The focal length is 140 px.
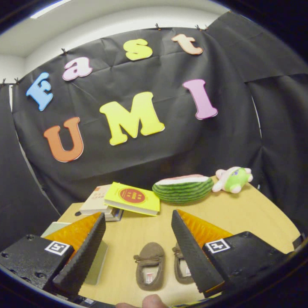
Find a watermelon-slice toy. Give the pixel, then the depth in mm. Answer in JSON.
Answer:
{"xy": [183, 188], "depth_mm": 597}

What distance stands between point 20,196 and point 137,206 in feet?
3.113

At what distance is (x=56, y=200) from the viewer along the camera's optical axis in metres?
0.950

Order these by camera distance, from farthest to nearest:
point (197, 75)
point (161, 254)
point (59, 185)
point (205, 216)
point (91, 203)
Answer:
point (59, 185) → point (197, 75) → point (91, 203) → point (205, 216) → point (161, 254)

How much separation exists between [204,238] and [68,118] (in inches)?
41.16

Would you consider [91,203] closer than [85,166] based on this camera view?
Yes

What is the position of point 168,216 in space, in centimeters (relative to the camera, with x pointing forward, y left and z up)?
(58.8, -7.6, -32.7)

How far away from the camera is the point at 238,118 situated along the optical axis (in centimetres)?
85.9

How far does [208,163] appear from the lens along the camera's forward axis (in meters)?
0.923

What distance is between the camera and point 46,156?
868mm

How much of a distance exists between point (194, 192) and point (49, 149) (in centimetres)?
105.7

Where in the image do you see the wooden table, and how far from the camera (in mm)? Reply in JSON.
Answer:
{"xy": [244, 214], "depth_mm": 451}

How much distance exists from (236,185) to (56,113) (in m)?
1.237

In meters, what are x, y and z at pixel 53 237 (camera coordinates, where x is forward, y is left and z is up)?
(0.069, 0.076, -0.075)

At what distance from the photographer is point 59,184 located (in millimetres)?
914

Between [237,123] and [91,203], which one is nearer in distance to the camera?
[91,203]

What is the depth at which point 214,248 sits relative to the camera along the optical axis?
63 millimetres

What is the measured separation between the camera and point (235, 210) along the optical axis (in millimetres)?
498

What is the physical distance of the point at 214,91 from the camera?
32.45 inches
